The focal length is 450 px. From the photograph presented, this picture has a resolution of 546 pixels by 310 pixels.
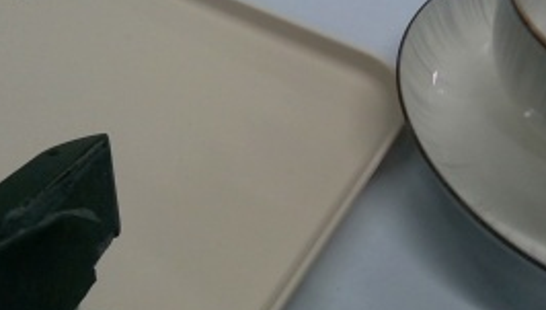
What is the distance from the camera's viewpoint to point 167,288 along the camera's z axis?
6.94 inches

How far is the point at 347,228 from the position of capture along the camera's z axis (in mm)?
183

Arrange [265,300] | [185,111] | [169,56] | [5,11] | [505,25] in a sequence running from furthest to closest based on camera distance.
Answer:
[5,11], [169,56], [185,111], [265,300], [505,25]

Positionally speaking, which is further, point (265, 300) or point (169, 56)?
point (169, 56)

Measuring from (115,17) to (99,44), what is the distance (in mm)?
23

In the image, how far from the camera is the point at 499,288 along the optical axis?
0.540 ft

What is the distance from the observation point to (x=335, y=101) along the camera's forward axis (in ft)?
0.71

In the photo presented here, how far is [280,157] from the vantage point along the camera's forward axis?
0.20 metres

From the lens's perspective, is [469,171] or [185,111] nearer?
[469,171]

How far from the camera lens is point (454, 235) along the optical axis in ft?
0.58

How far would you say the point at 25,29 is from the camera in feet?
0.89

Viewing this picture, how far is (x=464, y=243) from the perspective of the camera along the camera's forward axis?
0.574 feet

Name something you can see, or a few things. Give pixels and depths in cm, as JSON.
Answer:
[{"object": "tray", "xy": [118, 83], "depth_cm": 23.9}]

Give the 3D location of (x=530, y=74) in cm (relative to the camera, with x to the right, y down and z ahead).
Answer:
(8.5, -2.6, 14.2)

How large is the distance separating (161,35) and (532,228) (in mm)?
210

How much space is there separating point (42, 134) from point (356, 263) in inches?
6.40

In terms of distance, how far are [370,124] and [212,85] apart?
0.08m

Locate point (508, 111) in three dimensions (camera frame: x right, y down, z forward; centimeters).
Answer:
(10.7, -2.0, 19.6)
